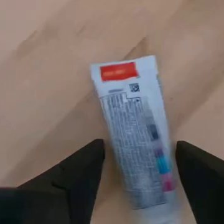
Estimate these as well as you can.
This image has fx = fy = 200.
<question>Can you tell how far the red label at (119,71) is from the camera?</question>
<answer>101mm</answer>
